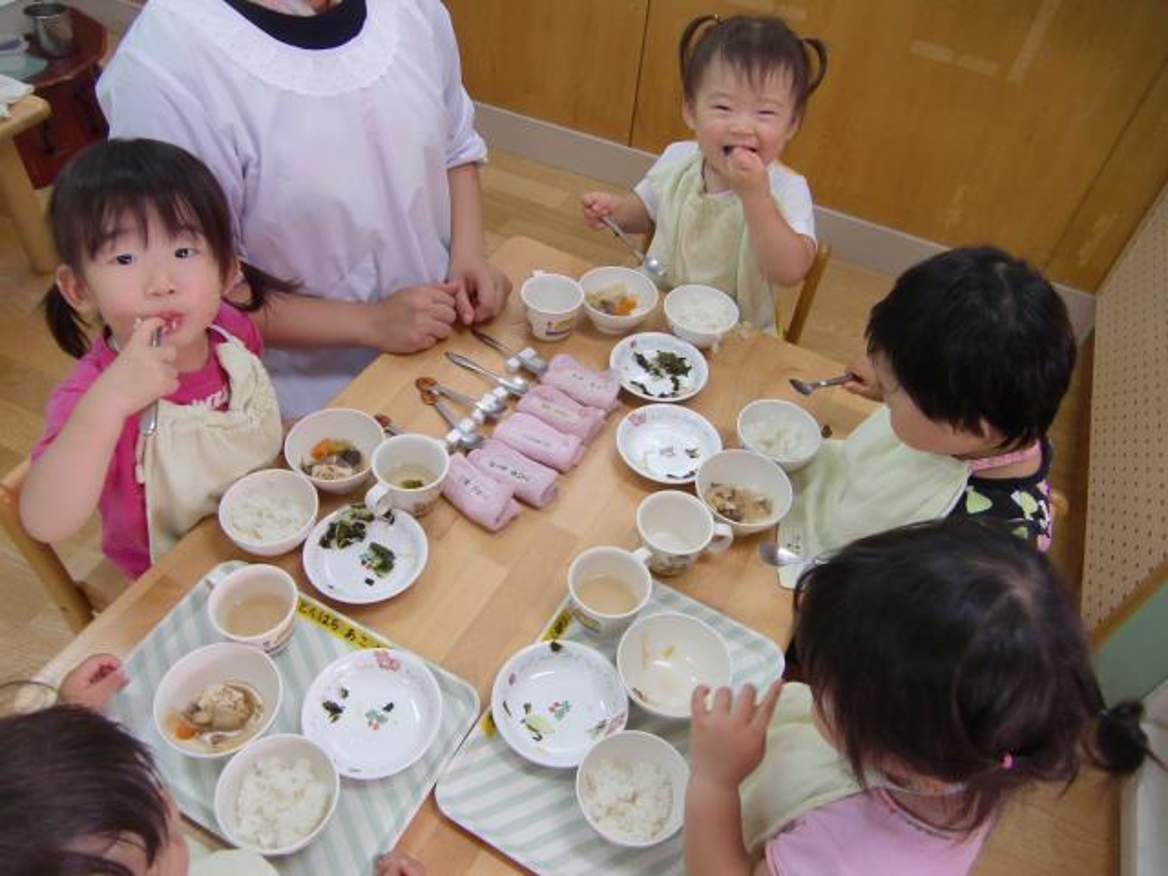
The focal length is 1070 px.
- the white bowl of rice at x=276, y=794 width estimate: 11.8 cm
- the white plate at x=373, y=712_width: 13.8 cm
- depth to the beige bib at x=207, y=448: 115.7 cm
